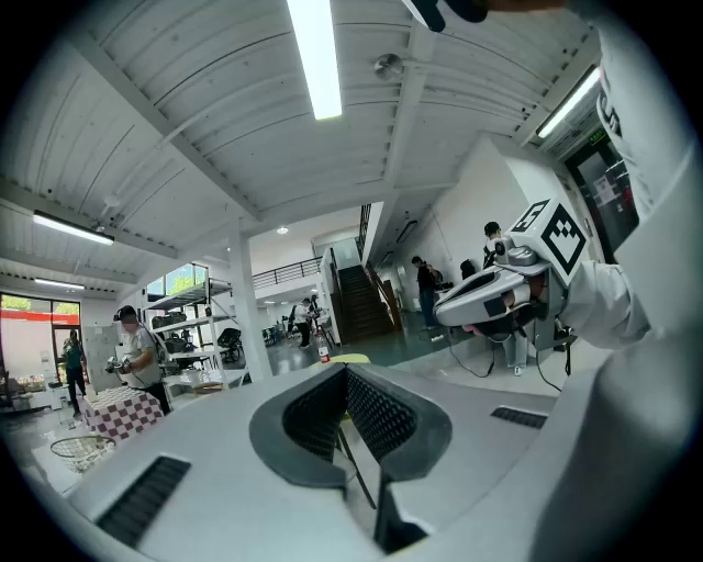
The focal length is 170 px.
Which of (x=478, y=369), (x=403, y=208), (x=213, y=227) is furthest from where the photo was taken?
(x=403, y=208)

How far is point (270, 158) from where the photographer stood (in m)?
1.424

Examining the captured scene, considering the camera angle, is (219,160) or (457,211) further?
(457,211)

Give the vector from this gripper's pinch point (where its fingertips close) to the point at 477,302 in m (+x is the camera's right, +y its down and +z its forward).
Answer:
(0.128, -0.031, 0.039)

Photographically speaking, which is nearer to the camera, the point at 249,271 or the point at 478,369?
the point at 478,369

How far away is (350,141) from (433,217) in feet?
8.622

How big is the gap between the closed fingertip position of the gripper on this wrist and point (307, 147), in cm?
201.0

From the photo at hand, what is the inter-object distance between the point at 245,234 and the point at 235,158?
1241 mm

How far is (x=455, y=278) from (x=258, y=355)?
148.74 inches

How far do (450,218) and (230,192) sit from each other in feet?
11.648

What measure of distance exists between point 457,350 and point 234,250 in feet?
11.540

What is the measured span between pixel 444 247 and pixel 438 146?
2080mm

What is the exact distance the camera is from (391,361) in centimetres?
213.6

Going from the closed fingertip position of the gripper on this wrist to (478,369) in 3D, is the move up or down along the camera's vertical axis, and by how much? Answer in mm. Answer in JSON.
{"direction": "down", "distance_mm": 1036}

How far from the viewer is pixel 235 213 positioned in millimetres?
2064

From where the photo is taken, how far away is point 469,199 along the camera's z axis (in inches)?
85.68

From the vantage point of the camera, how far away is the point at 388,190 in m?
2.220

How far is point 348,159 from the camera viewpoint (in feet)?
5.717

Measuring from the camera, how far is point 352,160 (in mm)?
1768

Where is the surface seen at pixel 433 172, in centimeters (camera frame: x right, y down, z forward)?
(137.2, -175.8, 223.3)

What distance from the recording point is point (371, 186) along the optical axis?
87.95 inches

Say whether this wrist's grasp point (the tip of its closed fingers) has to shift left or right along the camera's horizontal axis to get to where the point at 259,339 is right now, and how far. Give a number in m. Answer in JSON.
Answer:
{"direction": "left", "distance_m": 1.262}

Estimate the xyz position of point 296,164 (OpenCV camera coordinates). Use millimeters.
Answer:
(-599, -1337, 1611)

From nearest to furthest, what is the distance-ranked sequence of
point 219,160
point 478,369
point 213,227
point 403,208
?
point 219,160, point 478,369, point 213,227, point 403,208

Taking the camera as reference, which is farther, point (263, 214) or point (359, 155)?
point (263, 214)

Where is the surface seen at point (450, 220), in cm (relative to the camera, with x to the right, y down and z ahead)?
(197.6, -118.2, 280.1)

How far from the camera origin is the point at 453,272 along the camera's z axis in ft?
10.310
